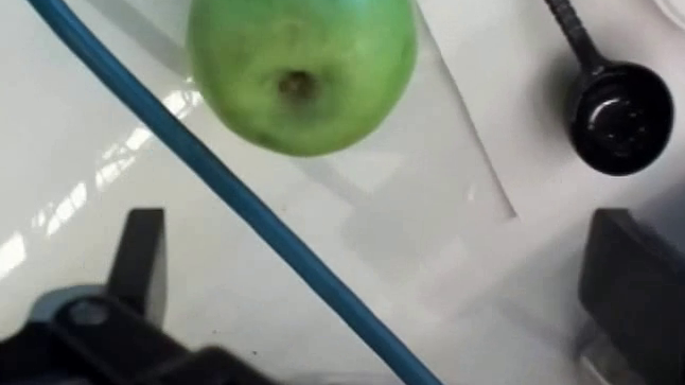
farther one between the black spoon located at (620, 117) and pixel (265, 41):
The black spoon located at (620, 117).
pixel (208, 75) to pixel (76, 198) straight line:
101 millimetres.
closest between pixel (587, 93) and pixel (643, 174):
Pixel (587, 93).
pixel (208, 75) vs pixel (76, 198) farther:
Pixel (76, 198).
